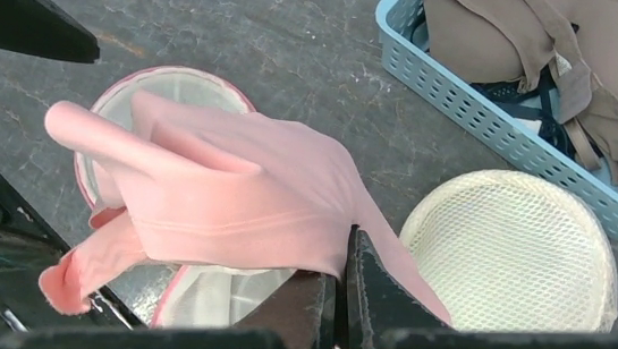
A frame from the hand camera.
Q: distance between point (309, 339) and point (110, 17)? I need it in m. 0.495
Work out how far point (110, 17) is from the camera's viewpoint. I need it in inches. 19.4
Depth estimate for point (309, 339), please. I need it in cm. 7.1
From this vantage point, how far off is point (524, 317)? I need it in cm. 33.8
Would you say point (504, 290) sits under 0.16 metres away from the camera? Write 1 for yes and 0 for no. 0
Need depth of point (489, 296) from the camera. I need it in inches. 13.9
